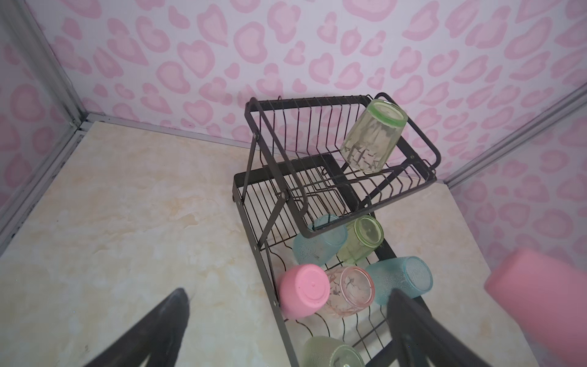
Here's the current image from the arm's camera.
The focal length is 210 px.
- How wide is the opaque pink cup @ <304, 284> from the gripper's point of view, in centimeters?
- Just about 8.3 cm.
